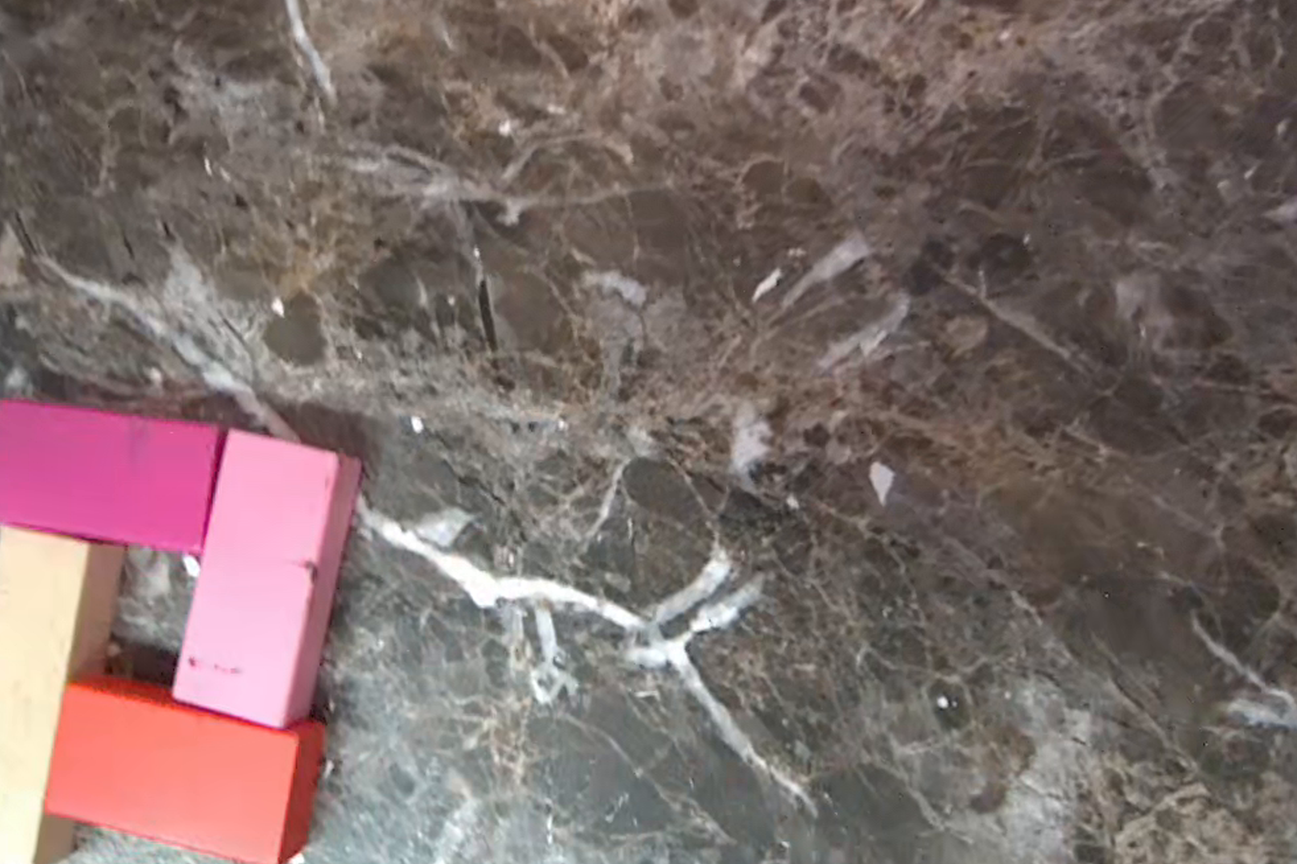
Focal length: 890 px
The red block at pixel (169, 772) — depth?
Options: 207 mm | 569 mm | 343 mm
-> 207 mm
Longest side of the red block at pixel (169, 772) — how long?
Options: 104 mm | 171 mm | 63 mm
-> 63 mm
